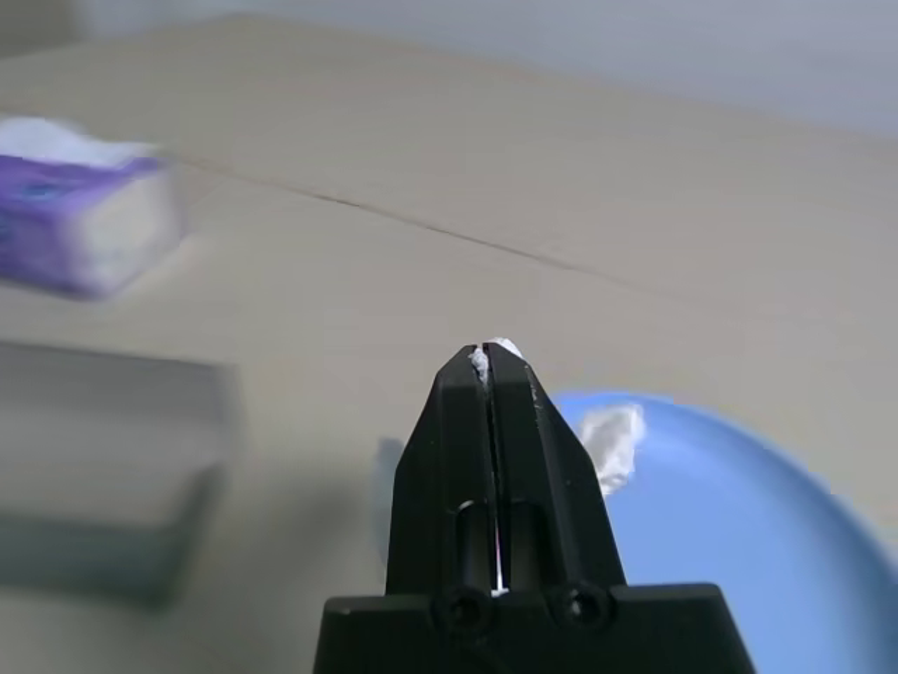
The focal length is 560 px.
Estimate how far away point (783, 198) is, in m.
0.59
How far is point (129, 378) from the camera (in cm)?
30.0
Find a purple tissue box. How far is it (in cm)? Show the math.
Pixel: (82, 228)
Opposite edges: (90, 297), (92, 167)
Size in pixels = sqrt((92 - 90)^2 + (297 - 167)^2) = 130 px
Real size ≈ 8.1 cm
Depth = focal length * real size / size in pixels = 560 * 8.1 / 130 = 34.9 cm
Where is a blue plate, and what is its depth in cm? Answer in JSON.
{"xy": [716, 509], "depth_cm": 26.4}
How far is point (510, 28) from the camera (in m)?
0.83
